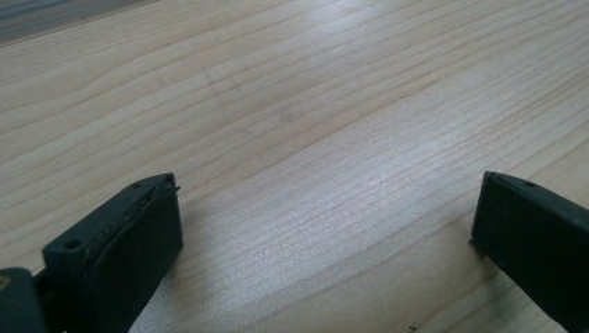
Can you tell how far the point at (491,312) is from the camera? A rough figure will do. Tell me briefly.
About 9 cm.
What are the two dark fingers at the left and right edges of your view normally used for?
They are normally used for gripping and holding objects.
Work out whether the point at (236,96) or the point at (396,262) is the more distant one. Answer in a sentence.
I'd go with the point at (236,96).
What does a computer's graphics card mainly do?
It mainly processes and renders images so they can be shown on a display.
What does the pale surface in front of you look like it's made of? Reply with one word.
Wood
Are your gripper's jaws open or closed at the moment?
My gripper's jaws are open, with a wide gap between them.
